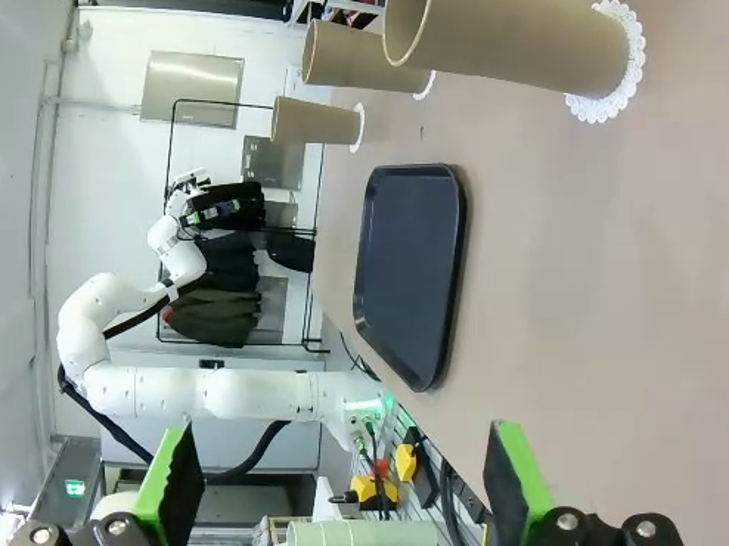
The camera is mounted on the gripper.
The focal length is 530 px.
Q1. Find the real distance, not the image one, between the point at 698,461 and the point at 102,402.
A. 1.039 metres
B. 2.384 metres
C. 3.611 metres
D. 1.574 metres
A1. A

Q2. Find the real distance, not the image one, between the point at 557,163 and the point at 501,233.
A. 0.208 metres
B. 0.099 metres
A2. B

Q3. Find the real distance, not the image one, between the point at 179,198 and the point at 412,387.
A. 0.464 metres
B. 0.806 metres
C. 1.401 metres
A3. B

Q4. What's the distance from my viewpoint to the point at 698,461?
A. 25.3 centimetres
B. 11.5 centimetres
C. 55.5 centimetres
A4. A

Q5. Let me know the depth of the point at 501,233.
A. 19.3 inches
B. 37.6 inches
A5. A

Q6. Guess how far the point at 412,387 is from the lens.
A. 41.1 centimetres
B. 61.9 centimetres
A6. B

